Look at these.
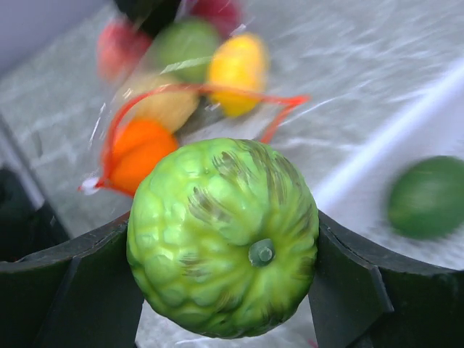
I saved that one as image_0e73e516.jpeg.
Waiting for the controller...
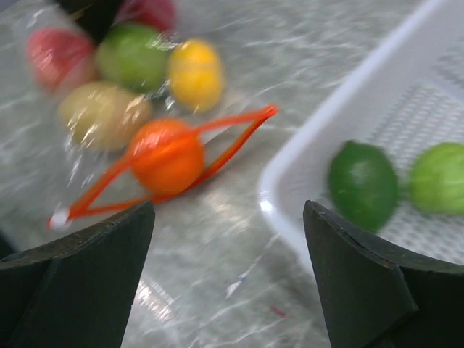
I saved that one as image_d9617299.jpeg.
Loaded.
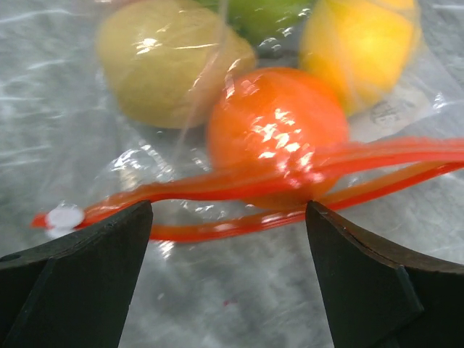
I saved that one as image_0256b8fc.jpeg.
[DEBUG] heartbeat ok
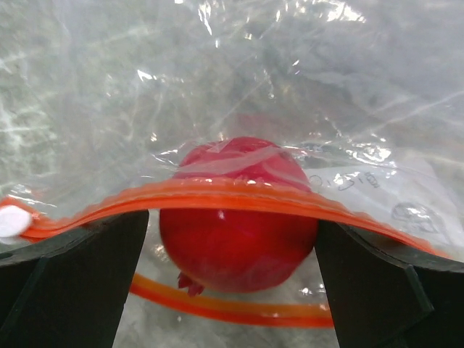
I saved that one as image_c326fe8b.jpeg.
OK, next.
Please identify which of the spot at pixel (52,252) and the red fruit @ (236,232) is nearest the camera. the spot at pixel (52,252)
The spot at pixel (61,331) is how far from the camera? 80 millimeters
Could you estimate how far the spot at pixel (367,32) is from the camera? 219 millimeters
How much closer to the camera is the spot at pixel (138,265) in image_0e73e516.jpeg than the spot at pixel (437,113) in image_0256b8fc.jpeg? 110 millimeters
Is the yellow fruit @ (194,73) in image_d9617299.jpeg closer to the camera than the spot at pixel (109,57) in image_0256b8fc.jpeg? nope
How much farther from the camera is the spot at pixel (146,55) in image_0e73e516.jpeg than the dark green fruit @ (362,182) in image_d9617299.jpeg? 62 millimeters
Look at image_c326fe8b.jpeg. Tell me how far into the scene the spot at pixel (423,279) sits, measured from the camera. 59 millimeters
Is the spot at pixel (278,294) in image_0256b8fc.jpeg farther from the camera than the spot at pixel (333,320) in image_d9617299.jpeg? yep
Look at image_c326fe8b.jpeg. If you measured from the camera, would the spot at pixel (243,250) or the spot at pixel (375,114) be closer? the spot at pixel (243,250)
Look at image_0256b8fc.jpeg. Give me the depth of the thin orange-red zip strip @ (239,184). 142 millimeters
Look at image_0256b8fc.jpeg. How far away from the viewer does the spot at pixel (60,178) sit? 196 millimeters
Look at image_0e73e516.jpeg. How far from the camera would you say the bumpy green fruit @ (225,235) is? 88 millimeters
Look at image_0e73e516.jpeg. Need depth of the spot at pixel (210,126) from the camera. 359 millimeters
